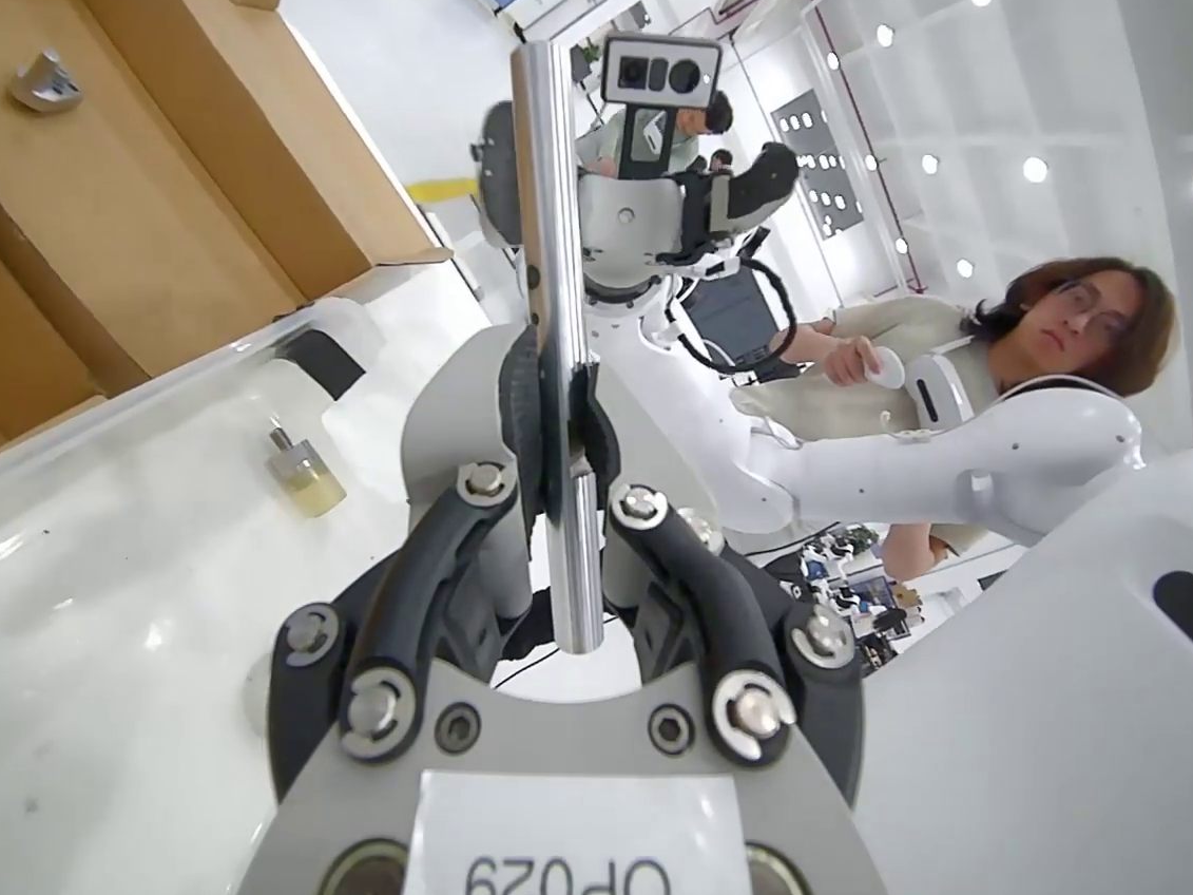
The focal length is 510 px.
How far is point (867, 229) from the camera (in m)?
6.295
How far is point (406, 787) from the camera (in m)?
0.053
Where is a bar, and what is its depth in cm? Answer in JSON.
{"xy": [554, 254], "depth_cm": 12.1}
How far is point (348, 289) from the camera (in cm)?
35.7
